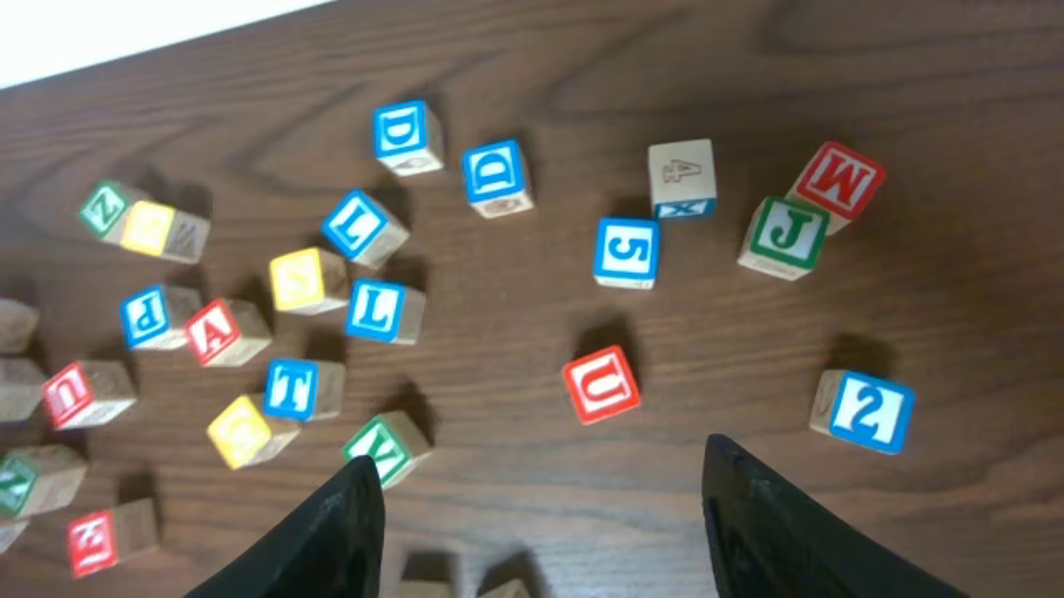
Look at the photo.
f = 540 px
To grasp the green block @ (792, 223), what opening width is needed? 1.2 in
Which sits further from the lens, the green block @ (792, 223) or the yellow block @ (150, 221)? the yellow block
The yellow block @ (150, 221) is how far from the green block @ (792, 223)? 14.2 in
